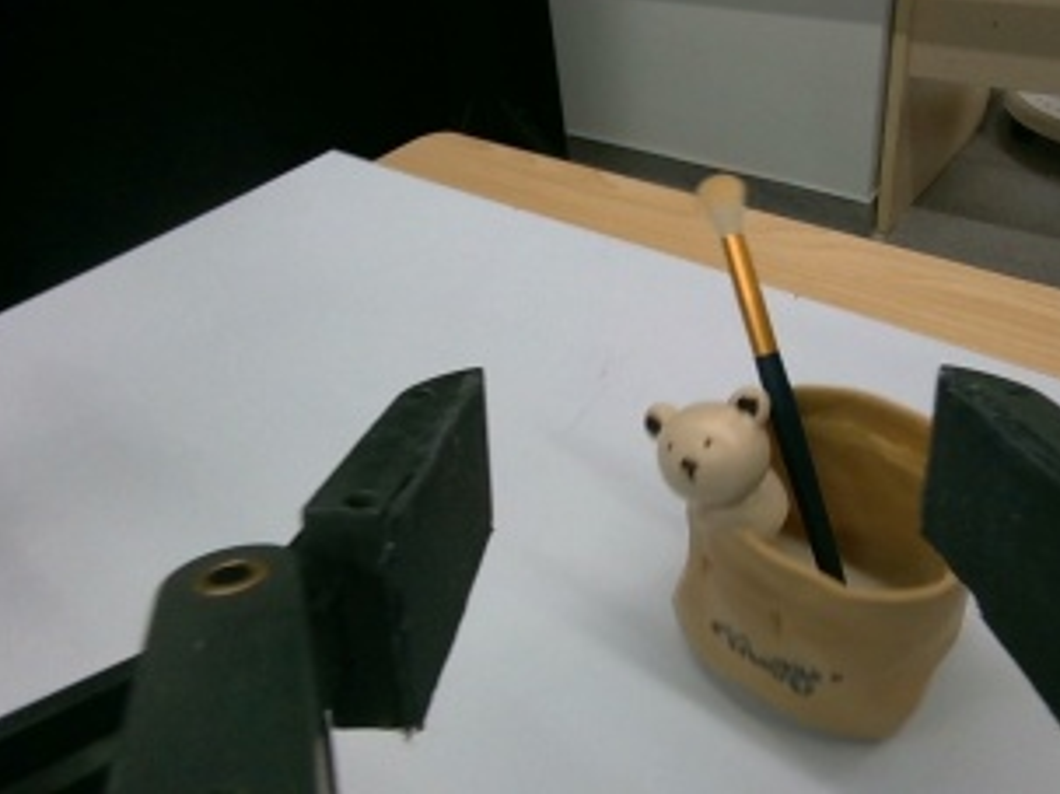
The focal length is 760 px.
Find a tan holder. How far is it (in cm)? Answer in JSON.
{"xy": [827, 645], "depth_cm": 18.6}
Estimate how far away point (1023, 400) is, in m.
0.09
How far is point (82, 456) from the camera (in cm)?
34.8
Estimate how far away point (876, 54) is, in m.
1.33
